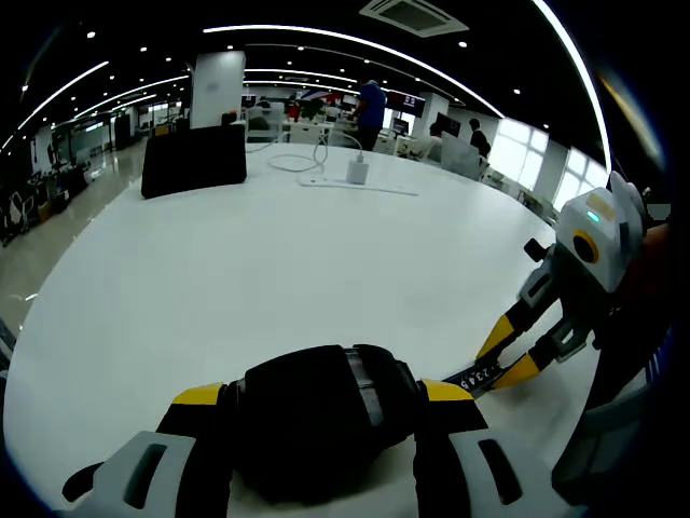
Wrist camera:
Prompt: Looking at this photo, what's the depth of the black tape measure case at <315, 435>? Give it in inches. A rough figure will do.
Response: It's roughly 2 in from the lens.

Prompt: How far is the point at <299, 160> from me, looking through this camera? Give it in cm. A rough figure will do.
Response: Its depth is about 59 cm.

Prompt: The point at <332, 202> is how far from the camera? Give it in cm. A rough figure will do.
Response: The point at <332, 202> sits about 37 cm away.

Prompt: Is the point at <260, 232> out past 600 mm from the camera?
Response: Nope

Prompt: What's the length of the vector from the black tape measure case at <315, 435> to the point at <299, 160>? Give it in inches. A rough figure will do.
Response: Looks like 26 in.

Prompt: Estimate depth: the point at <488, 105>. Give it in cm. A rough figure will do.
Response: 359 cm.

